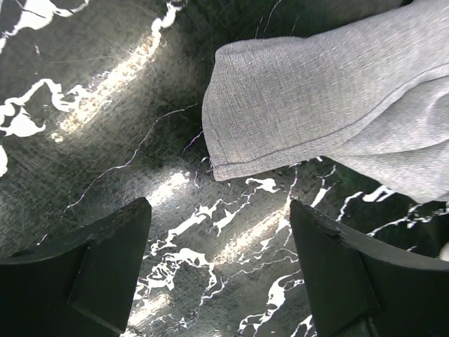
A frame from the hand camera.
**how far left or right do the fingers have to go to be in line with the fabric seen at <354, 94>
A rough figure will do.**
From here, 0.06 metres right.

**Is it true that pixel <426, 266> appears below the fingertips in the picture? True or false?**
True.

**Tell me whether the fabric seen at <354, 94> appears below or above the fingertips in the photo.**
The fabric seen at <354, 94> appears above the fingertips in the photo.

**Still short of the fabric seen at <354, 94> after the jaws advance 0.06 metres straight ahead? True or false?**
False

